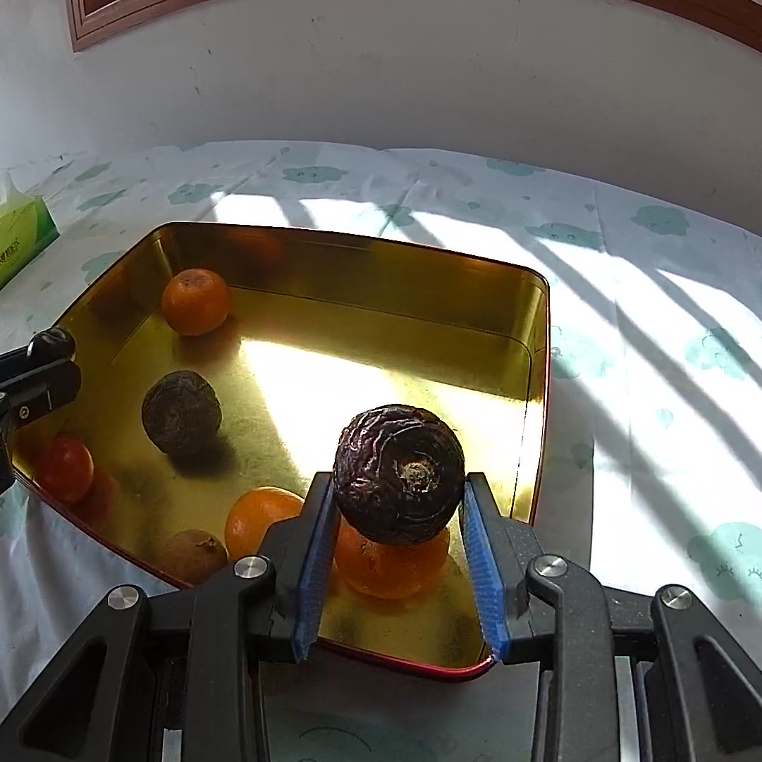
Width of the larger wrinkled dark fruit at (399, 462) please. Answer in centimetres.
Somewhere near 3.4 cm.

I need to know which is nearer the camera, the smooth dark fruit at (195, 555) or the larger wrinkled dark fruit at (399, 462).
It looks like the larger wrinkled dark fruit is nearer.

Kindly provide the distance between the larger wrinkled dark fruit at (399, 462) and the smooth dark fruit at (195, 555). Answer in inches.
Straight line: 3.4 in.

